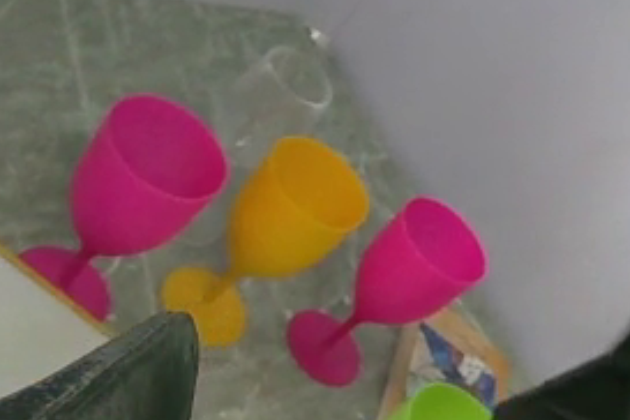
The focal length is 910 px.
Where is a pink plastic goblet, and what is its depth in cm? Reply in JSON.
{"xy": [428, 257], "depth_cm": 73.7}
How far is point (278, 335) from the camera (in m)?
0.758
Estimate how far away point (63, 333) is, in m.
0.523
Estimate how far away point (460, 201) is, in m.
1.052
